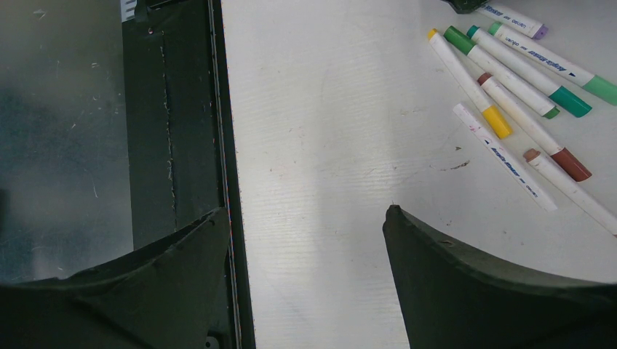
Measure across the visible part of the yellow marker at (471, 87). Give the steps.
True size ≈ 12.3 cm
Edge pixels: (430, 31), (507, 135)
Size in the image = √((507 - 430)² + (135 - 31)²) = 129 px
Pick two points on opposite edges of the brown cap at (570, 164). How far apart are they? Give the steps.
True size ≈ 3.1 cm
Edge pixels: (558, 152), (585, 179)
Size in the image = √((585 - 558)² + (179 - 152)²) = 38 px
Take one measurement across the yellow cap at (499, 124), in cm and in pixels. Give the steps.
True size ≈ 3.0 cm
Edge pixels: (488, 108), (507, 136)
Size in the image = √((507 - 488)² + (136 - 108)²) = 34 px
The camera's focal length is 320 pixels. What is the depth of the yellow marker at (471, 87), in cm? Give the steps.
Distance from the camera = focal length × true size / size in the image = 320 × 12.3 / 129 = 30.5 cm
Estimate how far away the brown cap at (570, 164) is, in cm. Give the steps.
Distance from the camera = focal length × true size / size in the image = 320 × 3.1 / 38 = 26.1 cm
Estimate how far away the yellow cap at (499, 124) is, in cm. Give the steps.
Distance from the camera = focal length × true size / size in the image = 320 × 3.0 / 34 = 28.2 cm
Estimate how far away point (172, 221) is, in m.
0.385
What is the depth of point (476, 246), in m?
0.288
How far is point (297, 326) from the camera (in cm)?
33.4
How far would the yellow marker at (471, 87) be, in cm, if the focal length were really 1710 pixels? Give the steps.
Distance from the camera = focal length × true size / size in the image = 1710 × 12.3 / 129 = 163.0 cm
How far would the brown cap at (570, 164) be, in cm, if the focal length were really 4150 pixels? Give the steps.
Distance from the camera = focal length × true size / size in the image = 4150 × 3.1 / 38 = 338.6 cm
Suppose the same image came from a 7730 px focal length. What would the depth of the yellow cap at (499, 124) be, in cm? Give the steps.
Distance from the camera = focal length × true size / size in the image = 7730 × 3.0 / 34 = 682.1 cm
